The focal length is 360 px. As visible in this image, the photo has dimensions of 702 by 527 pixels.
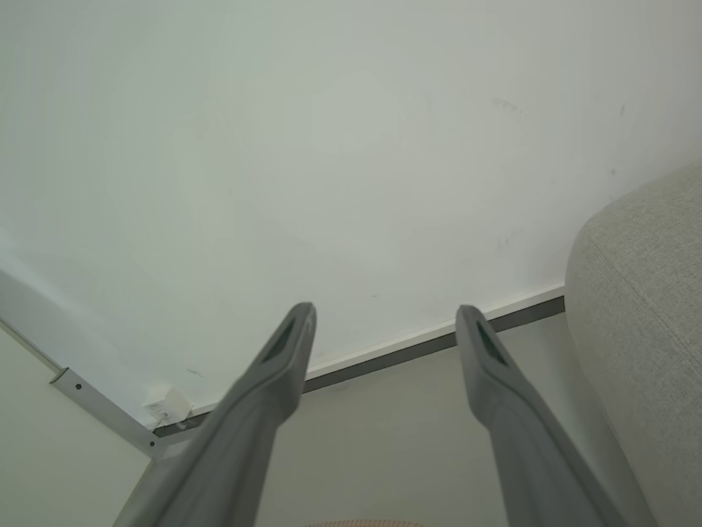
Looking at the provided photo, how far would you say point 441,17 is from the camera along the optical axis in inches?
18.05

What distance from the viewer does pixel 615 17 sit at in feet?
1.387

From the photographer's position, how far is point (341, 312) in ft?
2.426

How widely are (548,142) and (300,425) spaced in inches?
29.42

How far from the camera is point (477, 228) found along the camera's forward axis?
1.987ft

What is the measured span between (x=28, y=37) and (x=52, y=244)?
1.236 feet

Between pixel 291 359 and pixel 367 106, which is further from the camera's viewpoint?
pixel 367 106

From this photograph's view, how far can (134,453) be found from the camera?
819mm

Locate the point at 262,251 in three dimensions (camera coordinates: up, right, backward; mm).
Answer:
(22, -166, -690)

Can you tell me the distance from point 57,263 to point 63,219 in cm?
11.5

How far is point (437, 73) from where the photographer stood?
1.620 feet

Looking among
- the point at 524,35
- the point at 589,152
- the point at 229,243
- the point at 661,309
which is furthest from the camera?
the point at 229,243

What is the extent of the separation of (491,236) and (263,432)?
603 mm

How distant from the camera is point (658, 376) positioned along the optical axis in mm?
223

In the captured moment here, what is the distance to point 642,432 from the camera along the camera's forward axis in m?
0.253

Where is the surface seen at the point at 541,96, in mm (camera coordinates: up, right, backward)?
(244, 278, -487)

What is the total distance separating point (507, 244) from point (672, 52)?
36.0 centimetres

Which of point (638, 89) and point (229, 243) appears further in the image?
point (229, 243)

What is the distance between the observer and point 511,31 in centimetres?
45.2

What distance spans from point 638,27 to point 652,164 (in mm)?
205

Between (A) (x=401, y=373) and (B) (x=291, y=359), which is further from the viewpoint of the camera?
(A) (x=401, y=373)

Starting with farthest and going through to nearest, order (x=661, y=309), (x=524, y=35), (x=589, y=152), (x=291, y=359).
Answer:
1. (x=589, y=152)
2. (x=524, y=35)
3. (x=661, y=309)
4. (x=291, y=359)

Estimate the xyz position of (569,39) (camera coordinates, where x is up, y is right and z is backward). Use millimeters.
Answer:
(308, 297, -445)
